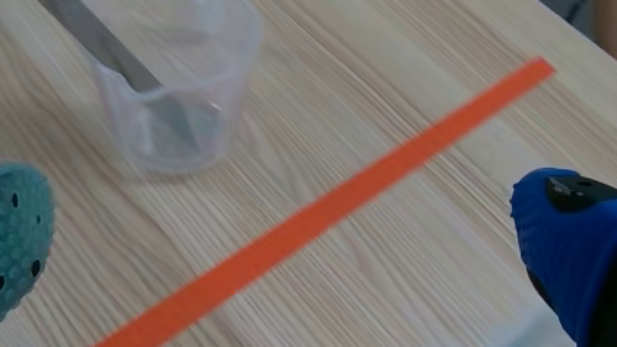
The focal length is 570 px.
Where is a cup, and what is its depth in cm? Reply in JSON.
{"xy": [164, 25], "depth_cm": 38.0}
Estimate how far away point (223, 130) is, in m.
0.322
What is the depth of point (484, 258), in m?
0.353
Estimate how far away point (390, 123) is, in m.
0.400
